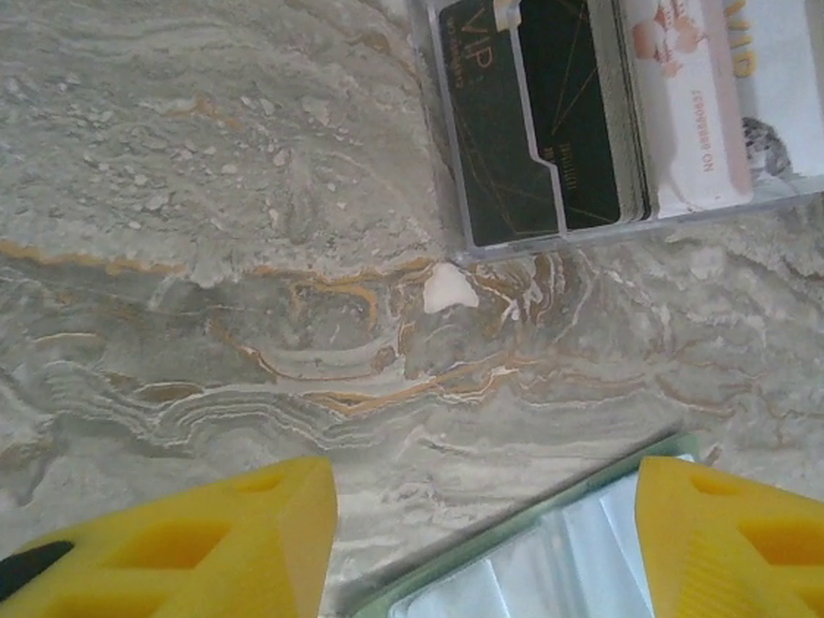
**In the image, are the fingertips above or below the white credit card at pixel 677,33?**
Below.

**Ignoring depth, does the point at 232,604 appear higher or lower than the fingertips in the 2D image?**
Lower.

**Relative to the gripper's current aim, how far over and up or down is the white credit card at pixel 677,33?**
2.5 inches to the right, 2.4 inches up.

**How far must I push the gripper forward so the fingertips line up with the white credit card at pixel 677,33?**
5.3 inches.

